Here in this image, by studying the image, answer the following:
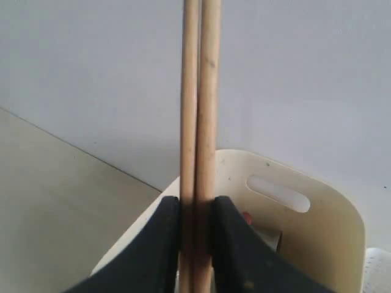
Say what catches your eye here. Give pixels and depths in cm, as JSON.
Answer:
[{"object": "cream bin", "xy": [293, 213], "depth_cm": 35.8}, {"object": "wooden chopsticks", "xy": [201, 103], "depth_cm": 10.0}]

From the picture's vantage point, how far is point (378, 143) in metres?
0.281

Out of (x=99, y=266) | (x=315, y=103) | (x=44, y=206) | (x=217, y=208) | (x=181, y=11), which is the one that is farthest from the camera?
(x=44, y=206)

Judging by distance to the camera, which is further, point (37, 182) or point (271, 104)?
point (37, 182)

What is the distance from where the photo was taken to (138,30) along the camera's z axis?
0.368 meters

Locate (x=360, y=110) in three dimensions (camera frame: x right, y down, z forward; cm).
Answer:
(15.0, -2.2, 27.5)

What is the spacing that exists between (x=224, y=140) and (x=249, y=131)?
0.128 ft

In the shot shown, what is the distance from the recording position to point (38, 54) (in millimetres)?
497

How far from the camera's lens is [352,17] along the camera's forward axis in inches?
9.68

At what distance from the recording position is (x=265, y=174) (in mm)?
359

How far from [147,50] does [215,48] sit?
0.969ft

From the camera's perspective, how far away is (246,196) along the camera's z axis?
1.263ft

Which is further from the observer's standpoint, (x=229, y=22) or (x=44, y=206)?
(x=44, y=206)

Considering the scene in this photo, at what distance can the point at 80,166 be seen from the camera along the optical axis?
1.740ft

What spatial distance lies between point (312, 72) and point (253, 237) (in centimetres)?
23.4

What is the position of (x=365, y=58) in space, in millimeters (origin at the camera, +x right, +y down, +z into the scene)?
(143, -63, 254)

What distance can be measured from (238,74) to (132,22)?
0.483 ft

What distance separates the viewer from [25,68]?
0.536 meters
